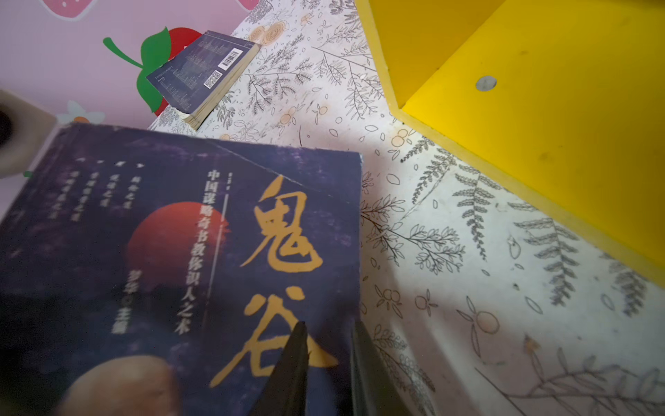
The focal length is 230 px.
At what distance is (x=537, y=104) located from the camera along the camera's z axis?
114 millimetres

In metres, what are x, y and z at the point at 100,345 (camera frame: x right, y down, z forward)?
(-0.084, 0.049, 0.086)

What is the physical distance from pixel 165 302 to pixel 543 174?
0.549 ft

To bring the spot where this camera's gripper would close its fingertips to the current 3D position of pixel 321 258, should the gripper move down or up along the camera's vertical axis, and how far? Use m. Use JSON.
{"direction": "up", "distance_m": 0.027}

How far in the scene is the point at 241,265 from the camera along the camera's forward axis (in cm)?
9.9

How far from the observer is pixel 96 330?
8.7 cm

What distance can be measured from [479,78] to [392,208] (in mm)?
85

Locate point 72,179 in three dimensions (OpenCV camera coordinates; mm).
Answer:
(-113, -10, 103)

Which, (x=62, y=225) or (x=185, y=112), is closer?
(x=62, y=225)

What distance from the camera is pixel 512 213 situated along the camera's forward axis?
0.369 ft

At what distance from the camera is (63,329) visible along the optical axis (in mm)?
86

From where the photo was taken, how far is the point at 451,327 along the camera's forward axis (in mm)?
107

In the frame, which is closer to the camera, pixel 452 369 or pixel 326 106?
pixel 452 369

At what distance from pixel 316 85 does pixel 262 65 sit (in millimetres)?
110

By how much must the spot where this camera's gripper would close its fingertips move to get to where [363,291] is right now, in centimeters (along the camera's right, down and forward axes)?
(2.1, -0.4, 3.7)

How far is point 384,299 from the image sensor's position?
0.408ft

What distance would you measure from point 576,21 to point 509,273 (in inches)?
4.99

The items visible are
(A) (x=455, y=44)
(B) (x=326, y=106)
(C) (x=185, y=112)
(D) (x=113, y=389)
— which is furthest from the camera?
(C) (x=185, y=112)

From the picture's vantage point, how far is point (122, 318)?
0.089 metres

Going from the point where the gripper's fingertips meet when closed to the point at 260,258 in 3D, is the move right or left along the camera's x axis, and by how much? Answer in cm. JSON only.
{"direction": "left", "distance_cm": 2.9}

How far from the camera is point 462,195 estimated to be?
0.126 m

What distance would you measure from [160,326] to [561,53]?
8.55 inches

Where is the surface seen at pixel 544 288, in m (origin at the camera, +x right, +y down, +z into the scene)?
(0.091, 0.034, 0.098)

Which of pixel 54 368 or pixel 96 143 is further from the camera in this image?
pixel 96 143

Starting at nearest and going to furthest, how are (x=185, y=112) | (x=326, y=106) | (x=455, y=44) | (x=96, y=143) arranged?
(x=96, y=143), (x=455, y=44), (x=326, y=106), (x=185, y=112)

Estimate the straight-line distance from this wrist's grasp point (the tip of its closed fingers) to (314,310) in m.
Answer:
0.011

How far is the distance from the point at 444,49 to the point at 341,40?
12.3 cm
